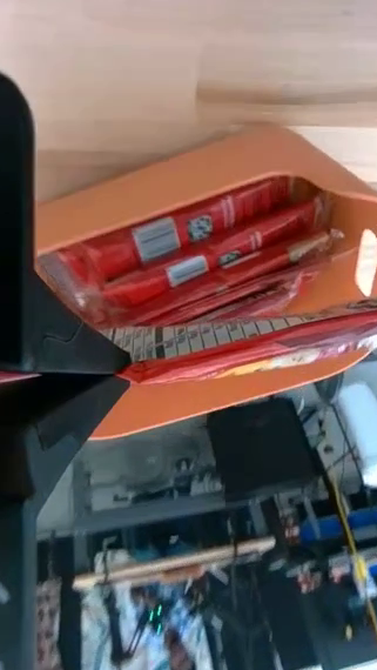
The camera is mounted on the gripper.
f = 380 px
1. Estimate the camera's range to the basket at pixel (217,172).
It's about 0.22m away.
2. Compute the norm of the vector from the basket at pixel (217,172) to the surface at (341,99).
About 0.11m.
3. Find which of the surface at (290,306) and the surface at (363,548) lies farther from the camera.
The surface at (363,548) is more distant.
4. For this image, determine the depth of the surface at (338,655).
Close to 2.25m.
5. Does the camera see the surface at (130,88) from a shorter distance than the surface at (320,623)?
yes
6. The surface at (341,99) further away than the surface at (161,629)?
no
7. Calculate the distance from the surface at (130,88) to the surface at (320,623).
~2.98m
